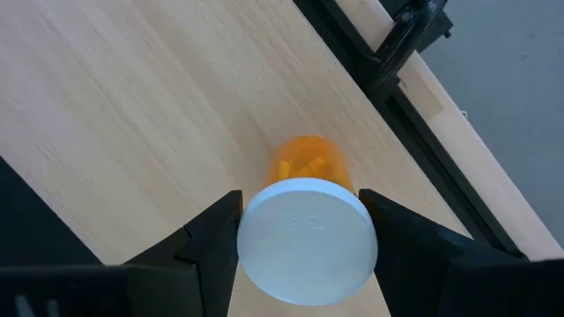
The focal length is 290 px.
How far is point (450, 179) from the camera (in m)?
0.179
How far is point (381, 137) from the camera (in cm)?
15.3
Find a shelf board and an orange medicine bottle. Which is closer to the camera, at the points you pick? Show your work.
Shelf board: pixel (132, 114), depth ~ 16.6 cm
Orange medicine bottle: pixel (307, 163), depth ~ 14.4 cm
Depths: 14.4 < 16.6
Closer to the camera: orange medicine bottle
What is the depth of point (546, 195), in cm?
73.1
